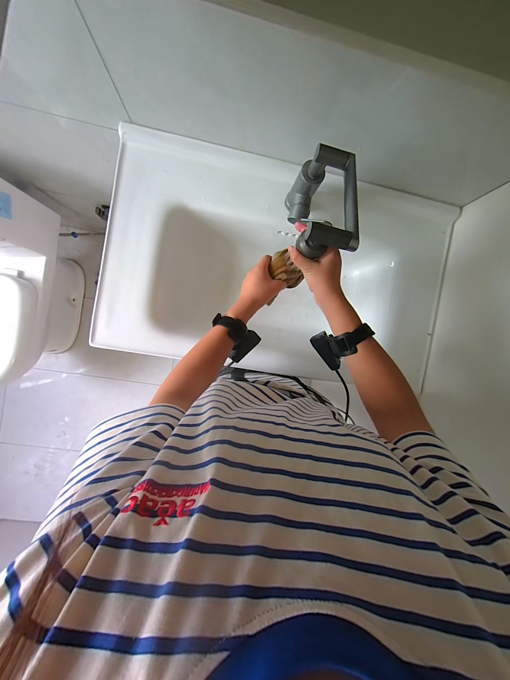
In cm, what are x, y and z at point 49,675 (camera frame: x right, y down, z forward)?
(-9.4, 15.4, 11.4)

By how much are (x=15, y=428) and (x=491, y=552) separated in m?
1.82

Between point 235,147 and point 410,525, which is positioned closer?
point 410,525

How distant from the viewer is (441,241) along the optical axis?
0.62 metres

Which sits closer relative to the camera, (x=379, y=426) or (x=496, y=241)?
(x=379, y=426)

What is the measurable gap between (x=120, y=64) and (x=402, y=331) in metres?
0.76

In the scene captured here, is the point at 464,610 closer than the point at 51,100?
Yes

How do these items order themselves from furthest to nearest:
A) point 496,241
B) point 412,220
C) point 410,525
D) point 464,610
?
1. point 412,220
2. point 496,241
3. point 410,525
4. point 464,610

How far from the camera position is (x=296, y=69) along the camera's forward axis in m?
0.40

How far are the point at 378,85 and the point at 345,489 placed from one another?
0.61 meters

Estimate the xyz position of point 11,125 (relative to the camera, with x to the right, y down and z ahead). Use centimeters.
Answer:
(-78.7, -69.1, 79.9)

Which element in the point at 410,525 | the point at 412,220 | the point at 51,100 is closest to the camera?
the point at 410,525

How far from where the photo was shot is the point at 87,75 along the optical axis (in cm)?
82.4

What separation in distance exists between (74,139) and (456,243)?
1.33m

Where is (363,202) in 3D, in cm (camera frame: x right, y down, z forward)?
(28.2, -35.7, 64.4)

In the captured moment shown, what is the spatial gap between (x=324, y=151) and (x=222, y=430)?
1.525 ft

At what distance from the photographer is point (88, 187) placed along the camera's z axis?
3.622ft

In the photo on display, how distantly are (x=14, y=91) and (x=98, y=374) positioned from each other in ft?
3.59

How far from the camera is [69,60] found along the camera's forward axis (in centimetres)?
77.1

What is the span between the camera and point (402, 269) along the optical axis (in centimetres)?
62.0

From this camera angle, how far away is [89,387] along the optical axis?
131.9 centimetres

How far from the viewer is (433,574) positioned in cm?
15.5

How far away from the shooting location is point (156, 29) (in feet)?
1.14
